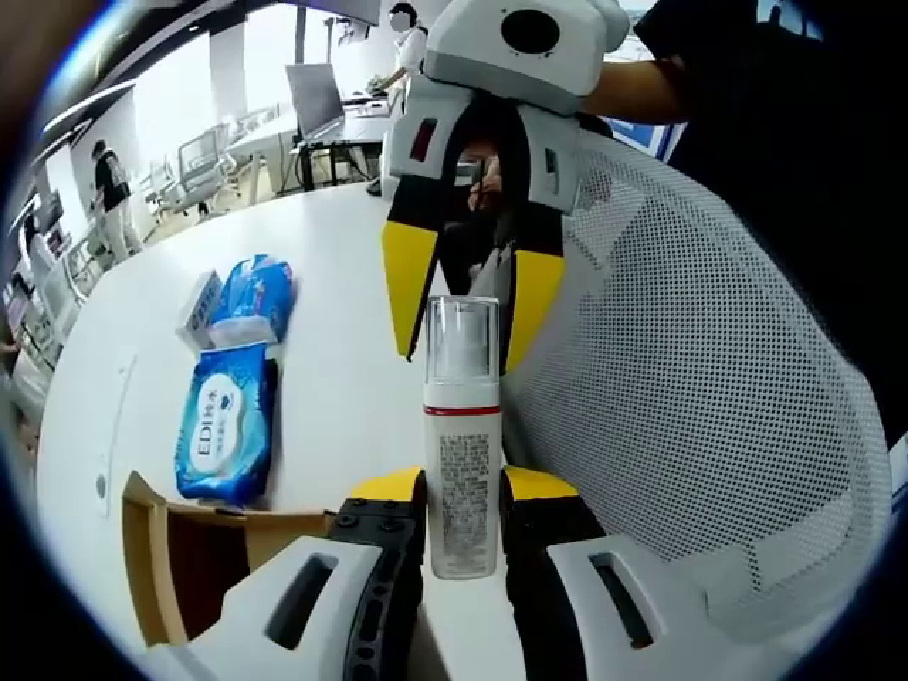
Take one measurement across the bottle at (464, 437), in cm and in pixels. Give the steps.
Physical size ≈ 2.6 cm
Edges: (426, 437), (500, 437)
Size in pixels = 500 - 426 = 74 px
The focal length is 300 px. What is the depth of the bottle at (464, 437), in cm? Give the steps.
Depth = focal length × physical size / size in pixels = 300 × 2.6 / 74 = 10.5 cm
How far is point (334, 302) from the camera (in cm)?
37.6
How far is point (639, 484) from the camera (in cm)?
17.2
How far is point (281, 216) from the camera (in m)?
0.53
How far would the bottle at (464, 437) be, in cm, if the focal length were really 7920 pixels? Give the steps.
Depth = focal length × physical size / size in pixels = 7920 × 2.6 / 74 = 278.3 cm
